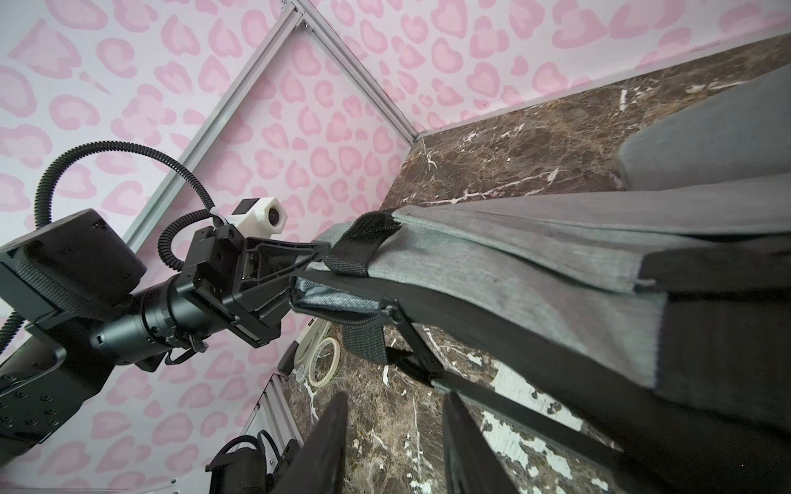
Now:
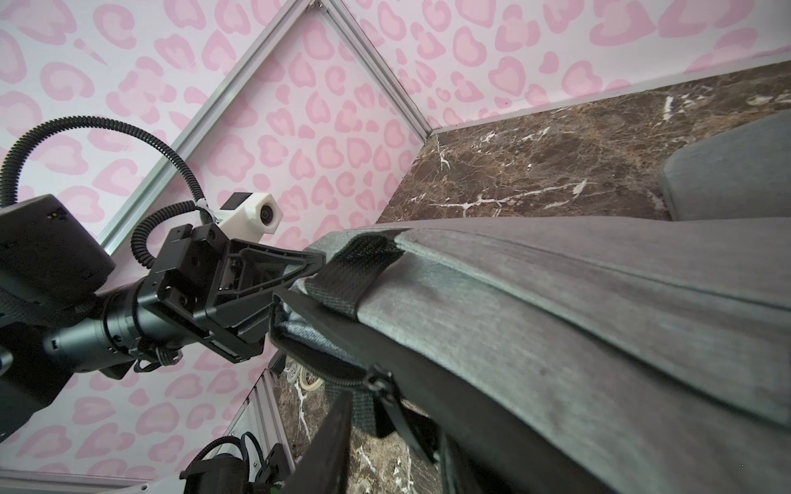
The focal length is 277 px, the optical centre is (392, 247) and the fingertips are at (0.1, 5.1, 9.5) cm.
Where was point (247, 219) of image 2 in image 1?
[257, 221]
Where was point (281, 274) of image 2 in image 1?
[293, 263]
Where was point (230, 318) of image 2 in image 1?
[254, 302]
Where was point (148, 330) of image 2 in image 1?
[182, 319]
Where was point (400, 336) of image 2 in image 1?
[401, 277]
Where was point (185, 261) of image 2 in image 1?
[212, 255]
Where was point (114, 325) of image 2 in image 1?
[151, 317]
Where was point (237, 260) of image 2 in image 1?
[254, 254]
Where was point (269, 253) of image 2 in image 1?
[281, 246]
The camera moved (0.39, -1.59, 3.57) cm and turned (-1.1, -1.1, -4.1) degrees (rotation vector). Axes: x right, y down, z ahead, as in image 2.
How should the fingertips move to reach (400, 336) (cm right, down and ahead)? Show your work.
Match in image 1: (401, 277)
Lens distortion: small
Corrected for the turn = (401, 277) rotated by (1.1, 1.1, 4.1) degrees = (404, 272)
Parallax in y = 272 - 336 = -64 px
Pixels from centre = 272 - 247 = 25 px
Depth = (focal length × move down - pixels from centre × move ahead) / parallax = (277 × (-1.59) - 25 × 3.57) / (-64) = (-440.43 - 89.25) / (-64) = -529.68 / (-64) = 8.3 cm
Right of the camera ≈ 0.2 cm
Down from the camera ≈ 2.5 cm
Offset = (right, down, depth) - fingertips = (0.2, 2.5, 8.3) - (0.1, 5.1, 9.5) = (0.1, -2.6, -1.2) cm
Is that point where the fingertips would close? no
